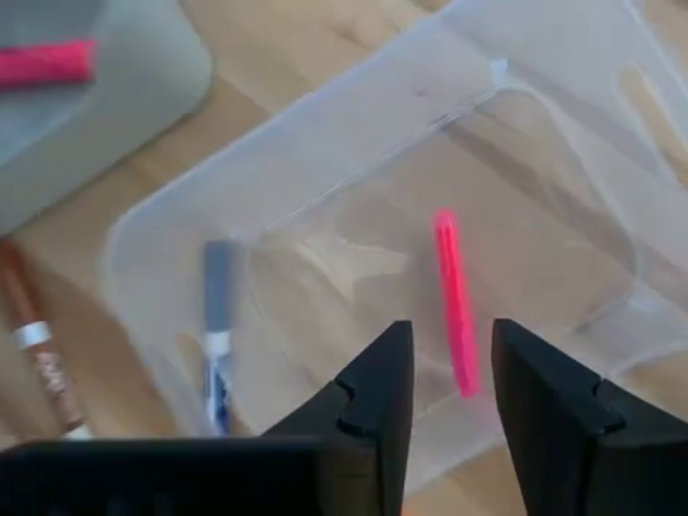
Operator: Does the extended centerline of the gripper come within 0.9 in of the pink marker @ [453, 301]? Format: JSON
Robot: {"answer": false}
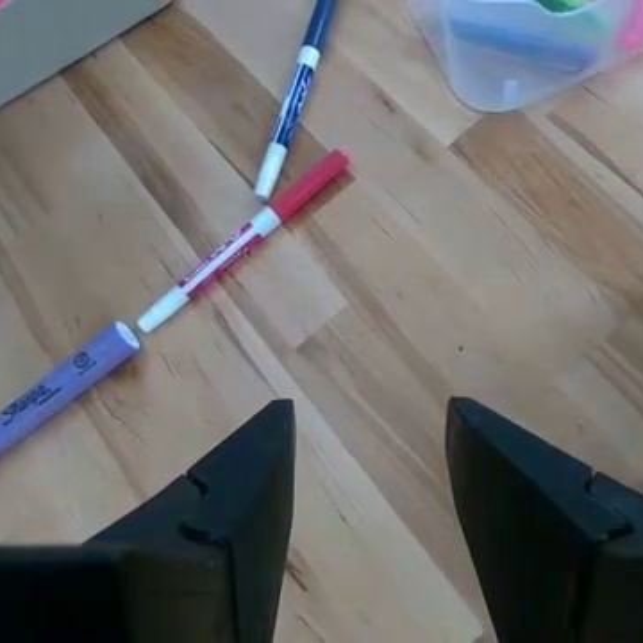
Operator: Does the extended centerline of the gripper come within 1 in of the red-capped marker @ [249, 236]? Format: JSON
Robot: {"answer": false}
